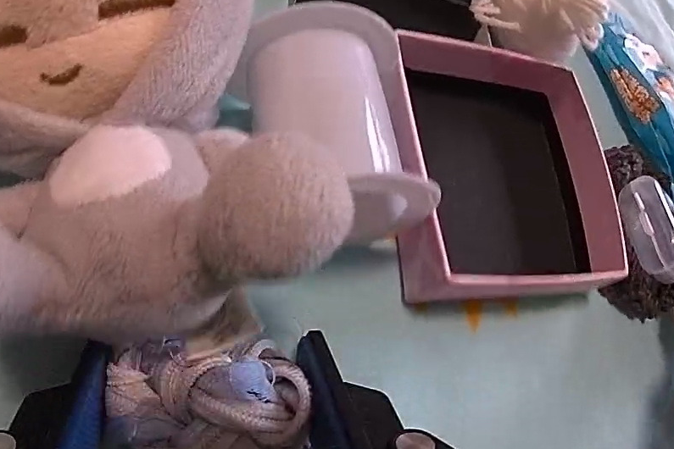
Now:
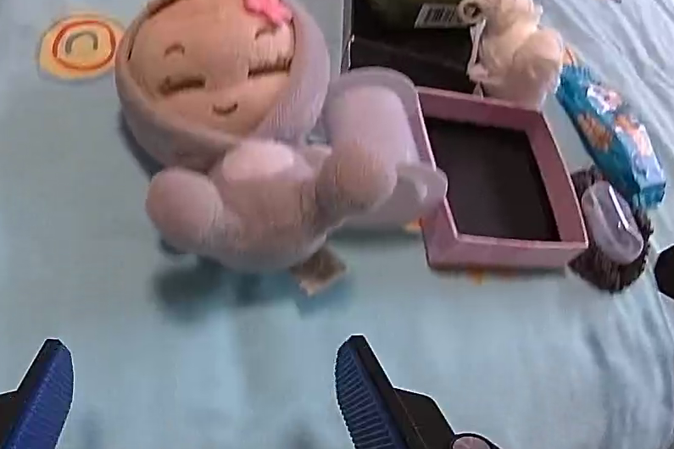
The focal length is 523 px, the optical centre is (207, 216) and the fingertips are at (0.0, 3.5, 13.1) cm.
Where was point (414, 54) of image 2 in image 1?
out of view
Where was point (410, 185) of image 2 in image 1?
[380, 197]
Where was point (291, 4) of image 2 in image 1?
out of view
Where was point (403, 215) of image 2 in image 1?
[370, 232]
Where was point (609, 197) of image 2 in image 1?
[657, 198]
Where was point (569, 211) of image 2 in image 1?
[603, 218]
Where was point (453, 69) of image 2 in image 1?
[451, 4]
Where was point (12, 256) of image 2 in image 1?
out of view
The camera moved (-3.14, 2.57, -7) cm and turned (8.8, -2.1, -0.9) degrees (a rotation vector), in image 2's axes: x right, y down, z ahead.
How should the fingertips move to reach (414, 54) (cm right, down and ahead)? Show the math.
In image 1: out of view, so can't triangulate
Estimated depth ≈ 23.4 cm
Right of the camera ≈ 10.1 cm
Down from the camera ≈ -8.0 cm
Offset = (right, down, depth) - fingertips = (10.1, -8.0, 23.4) - (0.0, 3.5, 13.1) = (10.1, -11.5, 10.3) cm
If I closed now, would that point be between the fingertips? no
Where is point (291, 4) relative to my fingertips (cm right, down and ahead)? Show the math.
In image 1: out of view, so can't triangulate
Estimated depth ≈ 17.6 cm
Right of the camera ≈ 3.0 cm
Down from the camera ≈ -7.6 cm
Offset = (right, down, depth) - fingertips = (3.0, -7.6, 17.6) - (0.0, 3.5, 13.1) = (3.0, -11.1, 4.5) cm
If I closed now, would that point be between the fingertips? no
